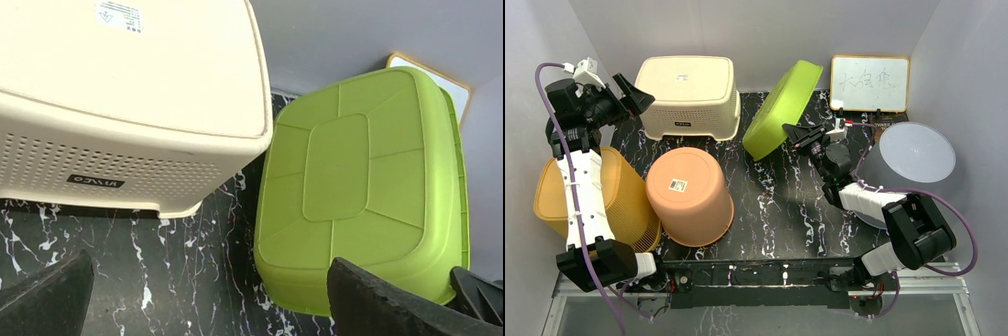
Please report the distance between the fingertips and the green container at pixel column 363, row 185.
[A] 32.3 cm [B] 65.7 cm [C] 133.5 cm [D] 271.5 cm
[A] 32.3 cm
